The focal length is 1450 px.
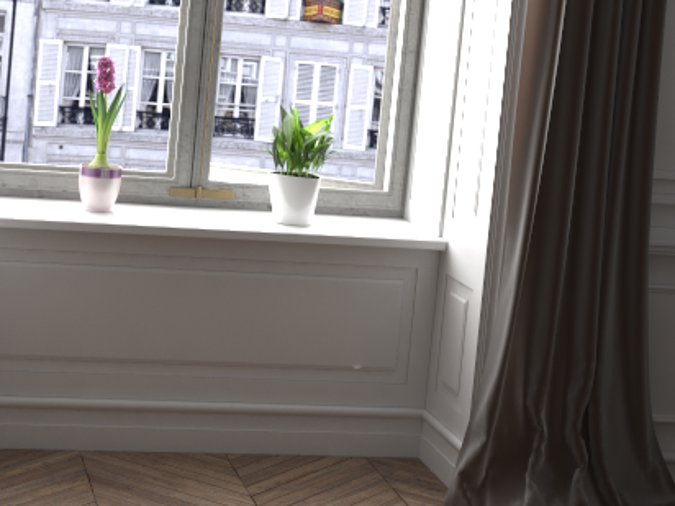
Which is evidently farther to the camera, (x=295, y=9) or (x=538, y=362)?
(x=295, y=9)

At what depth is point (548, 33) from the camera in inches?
158

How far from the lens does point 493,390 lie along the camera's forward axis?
413 cm

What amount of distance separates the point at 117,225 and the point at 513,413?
1238 mm

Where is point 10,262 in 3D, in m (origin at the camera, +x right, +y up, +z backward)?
(-0.95, -0.03, -4.20)

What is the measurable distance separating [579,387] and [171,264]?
3.99 feet

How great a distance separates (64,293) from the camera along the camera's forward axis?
14.0 feet

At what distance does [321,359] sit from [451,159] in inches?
28.7

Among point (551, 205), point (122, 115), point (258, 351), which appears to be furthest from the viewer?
point (122, 115)

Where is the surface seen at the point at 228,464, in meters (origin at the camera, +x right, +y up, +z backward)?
(-0.33, -0.62, -4.39)

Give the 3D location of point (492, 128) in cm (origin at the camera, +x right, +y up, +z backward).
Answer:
(44, 36, -421)

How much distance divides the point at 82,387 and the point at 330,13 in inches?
144

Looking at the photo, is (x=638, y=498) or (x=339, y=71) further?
(x=339, y=71)

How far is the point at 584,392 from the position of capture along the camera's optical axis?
416cm

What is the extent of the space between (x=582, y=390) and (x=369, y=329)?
2.32ft

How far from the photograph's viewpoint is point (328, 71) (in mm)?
7566

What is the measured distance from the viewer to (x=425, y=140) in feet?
15.4

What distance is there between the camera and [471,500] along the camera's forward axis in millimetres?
4142

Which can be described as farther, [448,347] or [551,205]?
[448,347]

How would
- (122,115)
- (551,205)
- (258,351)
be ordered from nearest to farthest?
(551,205) < (258,351) < (122,115)

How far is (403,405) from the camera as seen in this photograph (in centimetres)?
464

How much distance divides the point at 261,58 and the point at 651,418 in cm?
370

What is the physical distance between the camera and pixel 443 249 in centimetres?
451
